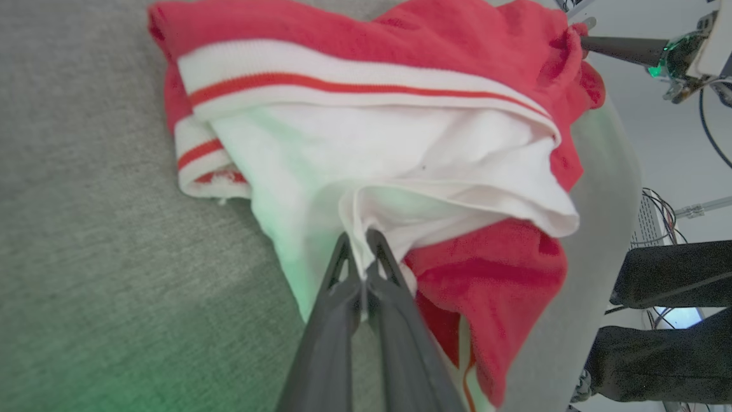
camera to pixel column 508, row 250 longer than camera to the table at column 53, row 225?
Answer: Yes
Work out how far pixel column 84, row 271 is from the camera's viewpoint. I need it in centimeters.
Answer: Roughly 8.5 centimeters.
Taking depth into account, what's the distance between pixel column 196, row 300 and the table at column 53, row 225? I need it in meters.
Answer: About 0.044 meters.
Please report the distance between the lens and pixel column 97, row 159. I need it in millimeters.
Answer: Approximately 92 millimeters.
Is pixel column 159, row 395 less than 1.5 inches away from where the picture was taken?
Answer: No
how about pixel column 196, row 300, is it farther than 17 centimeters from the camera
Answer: No
